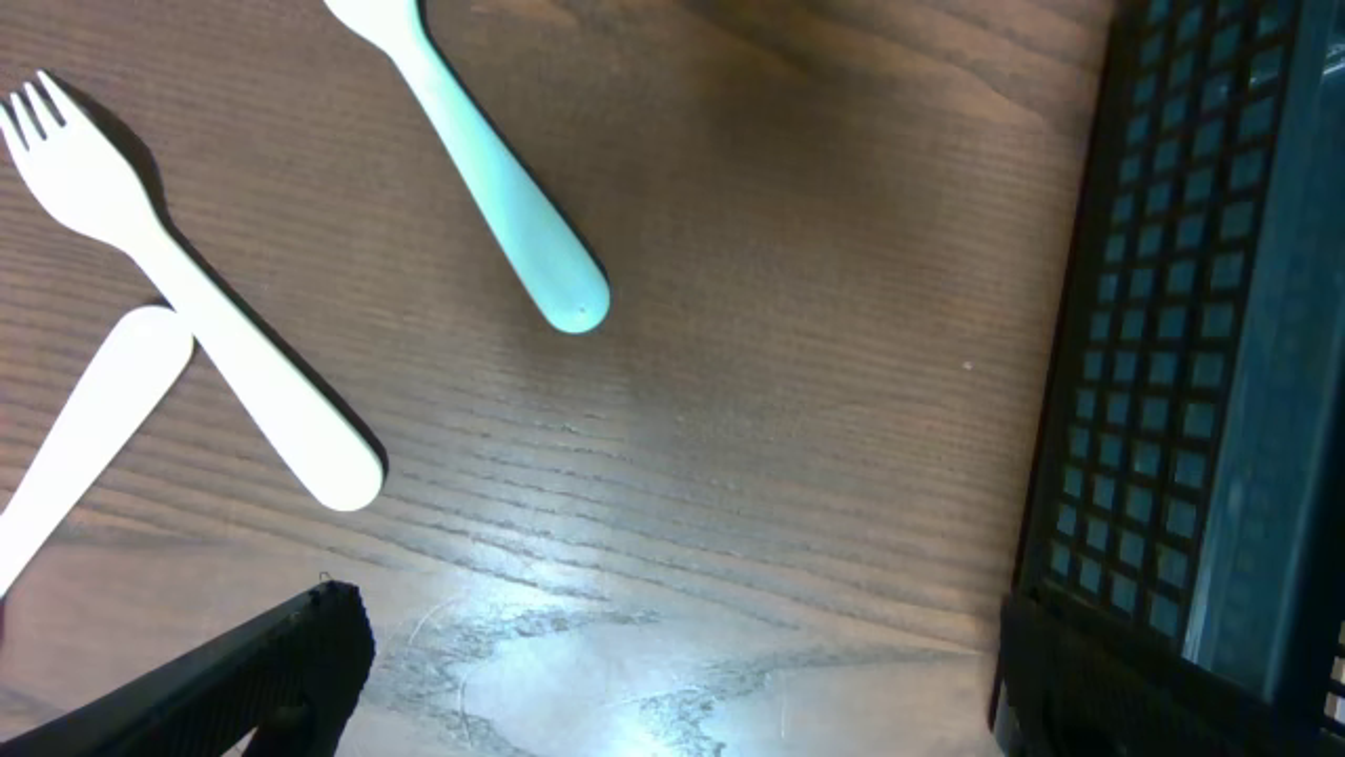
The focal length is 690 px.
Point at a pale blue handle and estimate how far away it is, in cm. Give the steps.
Pixel: (553, 263)
Opposite edges: (410, 50), (594, 326)
Size in the image = sqrt((594 - 410)**2 + (326 - 50)**2) = 332 px
True size ~ 10.2 cm
Depth = focal length * true size / size in the image = 690 * 10.2 / 332 = 21.2 cm
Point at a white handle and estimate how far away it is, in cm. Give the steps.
Pixel: (141, 356)
Opposite edges: (53, 429), (104, 467)
Size in the image = sqrt((104 - 53)**2 + (467 - 429)**2) = 64 px
True size ~ 1.8 cm
Depth = focal length * true size / size in the image = 690 * 1.8 / 64 = 19.4 cm
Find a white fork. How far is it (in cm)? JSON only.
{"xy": [76, 171], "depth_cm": 19.9}
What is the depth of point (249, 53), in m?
0.208
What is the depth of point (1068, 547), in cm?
20.9
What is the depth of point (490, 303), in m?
0.218
